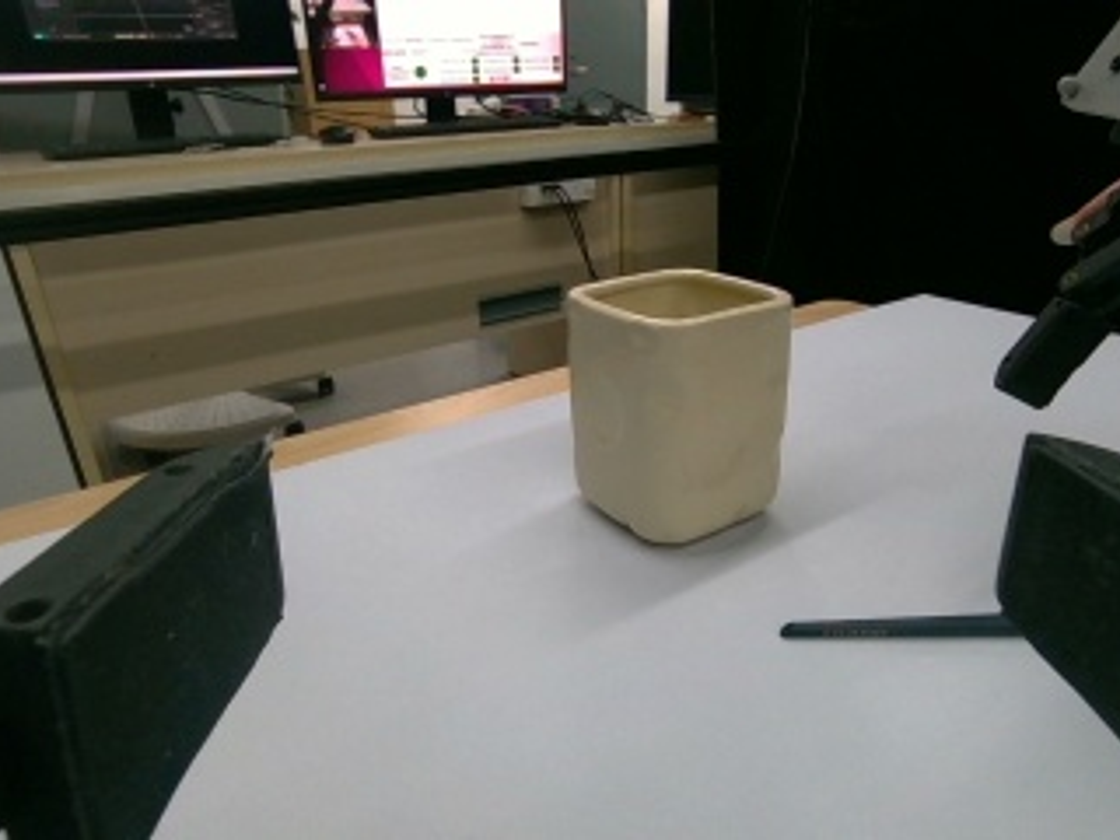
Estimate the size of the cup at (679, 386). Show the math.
True size ≈ 13.3 cm
Edges: (679, 271), (679, 540)
Size in pixels = 540 - 271 = 269 px
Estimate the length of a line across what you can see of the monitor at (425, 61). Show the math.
True size ≈ 58.9 cm
Edges: (313, 61), (565, 61)
Size in pixels = 565 - 313 = 252 px
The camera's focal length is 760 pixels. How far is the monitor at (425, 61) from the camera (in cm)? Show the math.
Distance = focal length × true size / size in pixels = 760 × 58.9 / 252 = 177.6 cm
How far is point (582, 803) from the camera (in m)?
0.22
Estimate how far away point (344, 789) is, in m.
0.23
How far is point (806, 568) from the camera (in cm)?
32.7
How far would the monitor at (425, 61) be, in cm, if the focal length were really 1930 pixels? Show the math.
Distance = focal length × true size / size in pixels = 1930 × 58.9 / 252 = 451.1 cm
